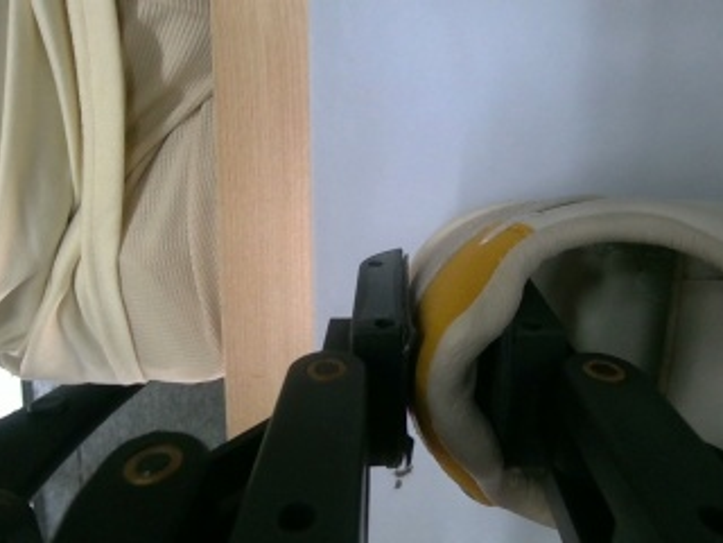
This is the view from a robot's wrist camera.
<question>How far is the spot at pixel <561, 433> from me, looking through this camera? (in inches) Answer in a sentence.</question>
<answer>The range from the camera to the spot at pixel <561, 433> is 2.9 inches.</answer>
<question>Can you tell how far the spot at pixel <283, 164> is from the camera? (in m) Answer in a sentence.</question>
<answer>The z-distance from the camera to the spot at pixel <283, 164> is 0.168 metres.</answer>
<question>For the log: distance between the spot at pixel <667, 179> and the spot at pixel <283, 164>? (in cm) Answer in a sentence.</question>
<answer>The 3D distance between the spot at pixel <667, 179> and the spot at pixel <283, 164> comes to 11.5 centimetres.</answer>
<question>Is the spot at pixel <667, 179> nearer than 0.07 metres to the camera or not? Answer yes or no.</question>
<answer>no</answer>
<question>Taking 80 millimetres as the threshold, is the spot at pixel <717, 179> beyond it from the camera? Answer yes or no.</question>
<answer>yes</answer>
